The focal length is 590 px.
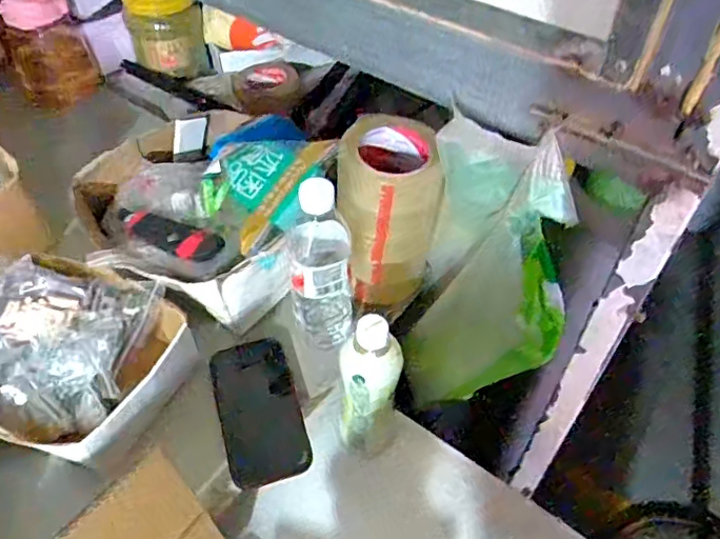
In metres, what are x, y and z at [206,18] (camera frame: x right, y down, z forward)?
(-0.273, -0.447, 1.055)

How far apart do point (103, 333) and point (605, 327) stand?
540 mm

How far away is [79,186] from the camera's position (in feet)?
2.456

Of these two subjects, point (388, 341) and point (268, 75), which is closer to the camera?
point (388, 341)

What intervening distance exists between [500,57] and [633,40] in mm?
110

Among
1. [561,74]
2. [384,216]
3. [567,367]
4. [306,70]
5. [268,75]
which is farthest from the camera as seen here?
[306,70]

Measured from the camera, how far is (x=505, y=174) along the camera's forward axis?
558 mm

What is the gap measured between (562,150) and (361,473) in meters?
0.408

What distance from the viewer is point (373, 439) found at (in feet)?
2.245

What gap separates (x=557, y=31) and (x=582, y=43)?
0.90 inches

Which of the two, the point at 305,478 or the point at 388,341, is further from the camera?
the point at 305,478

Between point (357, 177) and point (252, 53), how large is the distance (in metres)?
0.540

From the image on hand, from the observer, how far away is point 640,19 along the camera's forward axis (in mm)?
430

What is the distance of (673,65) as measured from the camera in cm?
43.4

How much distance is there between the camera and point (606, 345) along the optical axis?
640 mm

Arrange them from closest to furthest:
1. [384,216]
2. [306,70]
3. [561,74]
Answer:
1. [561,74]
2. [384,216]
3. [306,70]

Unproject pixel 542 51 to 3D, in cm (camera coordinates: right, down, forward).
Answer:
(15.1, -18.1, 48.9)

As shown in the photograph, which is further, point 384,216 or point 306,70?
point 306,70

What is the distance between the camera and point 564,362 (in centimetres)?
69.2

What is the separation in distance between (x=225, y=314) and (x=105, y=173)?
271 mm

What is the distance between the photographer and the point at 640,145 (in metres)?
0.480

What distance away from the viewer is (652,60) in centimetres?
44.1

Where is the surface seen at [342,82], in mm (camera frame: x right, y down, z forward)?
(-29, -309, 979)
